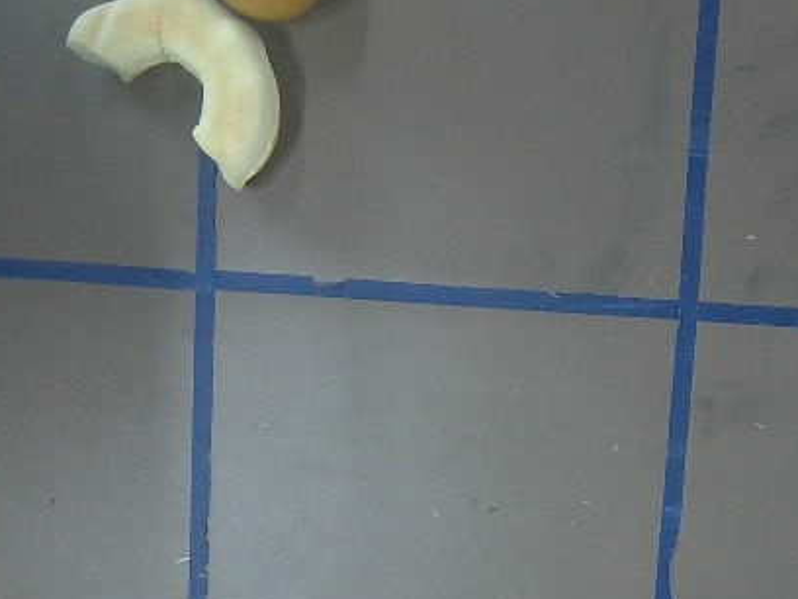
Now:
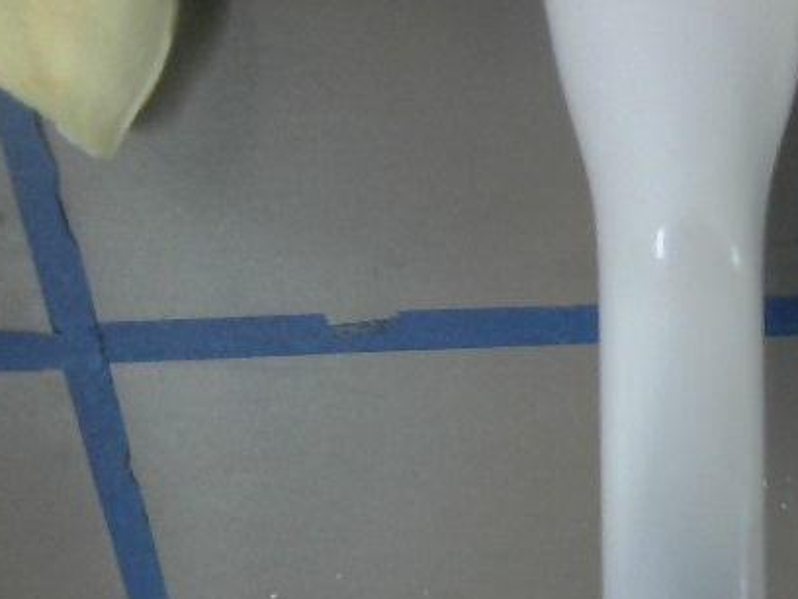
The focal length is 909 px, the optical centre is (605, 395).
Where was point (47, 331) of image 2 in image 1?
[193, 274]
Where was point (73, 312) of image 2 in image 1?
[206, 266]
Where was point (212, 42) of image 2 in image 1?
[288, 159]
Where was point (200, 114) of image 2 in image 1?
[277, 187]
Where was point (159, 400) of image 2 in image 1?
[233, 313]
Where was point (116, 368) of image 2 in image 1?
[218, 295]
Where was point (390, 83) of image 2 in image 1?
[355, 180]
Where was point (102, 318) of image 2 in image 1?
[218, 270]
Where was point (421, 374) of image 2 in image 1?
[352, 313]
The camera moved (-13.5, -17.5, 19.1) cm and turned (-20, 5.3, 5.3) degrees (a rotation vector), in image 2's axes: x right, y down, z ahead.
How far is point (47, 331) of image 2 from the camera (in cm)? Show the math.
Match in image 1: (193, 274)
Lens distortion: small
Corrected for the turn = (193, 274) rotated by (20, -5.3, -5.3) degrees = (4, -44)
Shift in y = -44 - 331 = -375 px
Pixels from centre = -44 - 395 = -439 px
Depth = (focal length × move down - pixels from centre × move ahead) / shift = (909 × (-17.5) - (-439) × 19.1) / (-375) = (-15907.5 - (-8384.9)) / (-375) = -7522.6 / (-375) = 20.1 cm
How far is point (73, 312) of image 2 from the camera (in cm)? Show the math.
Match in image 1: (206, 266)
Lens distortion: small
Corrected for the turn = (206, 266) rotated by (20, -5.3, -5.3) degrees = (17, -55)
Shift in y = -55 - 312 = -367 px
Pixels from centre = -55 - 395 = -450 px
Depth = (focal length × move down - pixels from centre × move ahead) / shift = (909 × (-17.5) - (-450) × 19.1) / (-367) = (-15907.5 - (-8595)) / (-367) = -7312.5 / (-367) = 19.9 cm
